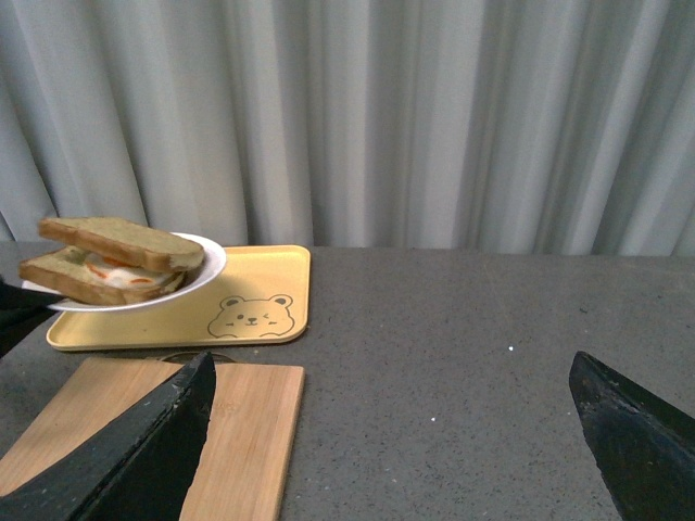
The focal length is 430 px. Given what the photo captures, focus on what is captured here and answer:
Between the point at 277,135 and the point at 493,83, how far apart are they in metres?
0.32

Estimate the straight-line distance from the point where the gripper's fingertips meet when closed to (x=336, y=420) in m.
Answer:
0.34

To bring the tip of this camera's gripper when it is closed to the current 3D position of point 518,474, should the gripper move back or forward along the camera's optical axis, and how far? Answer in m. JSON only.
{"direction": "forward", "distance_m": 0.263}

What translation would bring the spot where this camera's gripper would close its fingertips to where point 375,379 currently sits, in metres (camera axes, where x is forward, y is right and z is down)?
(0.361, 0.021, 0.099)

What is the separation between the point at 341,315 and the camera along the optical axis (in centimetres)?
56.0

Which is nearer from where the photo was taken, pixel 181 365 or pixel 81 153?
pixel 181 365

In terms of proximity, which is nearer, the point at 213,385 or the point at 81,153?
the point at 213,385

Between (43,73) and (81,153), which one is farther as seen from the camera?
(81,153)

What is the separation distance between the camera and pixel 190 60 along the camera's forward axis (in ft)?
1.90

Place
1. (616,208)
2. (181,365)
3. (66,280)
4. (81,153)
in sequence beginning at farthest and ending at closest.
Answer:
(616,208)
(81,153)
(181,365)
(66,280)

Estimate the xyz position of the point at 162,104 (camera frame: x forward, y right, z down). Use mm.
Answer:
(611, -264, -229)

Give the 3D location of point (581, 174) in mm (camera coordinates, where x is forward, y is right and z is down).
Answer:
(660, 359, -141)

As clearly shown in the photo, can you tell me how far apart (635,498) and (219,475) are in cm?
33.3

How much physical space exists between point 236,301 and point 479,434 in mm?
350

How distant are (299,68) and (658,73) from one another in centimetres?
49.4

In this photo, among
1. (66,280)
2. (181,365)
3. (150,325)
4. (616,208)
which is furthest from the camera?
(616,208)

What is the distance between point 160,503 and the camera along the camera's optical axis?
77 millimetres

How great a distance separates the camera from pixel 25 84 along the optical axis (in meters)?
0.61

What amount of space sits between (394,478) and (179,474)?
0.32 m

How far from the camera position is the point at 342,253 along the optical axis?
71.2 cm

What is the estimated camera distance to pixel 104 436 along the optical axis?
0.07 meters

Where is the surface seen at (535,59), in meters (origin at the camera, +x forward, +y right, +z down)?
(0.583, 0.255, -0.281)

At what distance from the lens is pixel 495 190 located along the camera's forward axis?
0.69 metres

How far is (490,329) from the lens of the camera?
53.3cm

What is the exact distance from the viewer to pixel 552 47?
1.849ft

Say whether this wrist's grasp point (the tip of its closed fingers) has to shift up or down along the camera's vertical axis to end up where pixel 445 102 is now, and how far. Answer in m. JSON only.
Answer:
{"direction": "up", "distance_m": 0.256}

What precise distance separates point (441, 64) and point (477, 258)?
11.63 inches
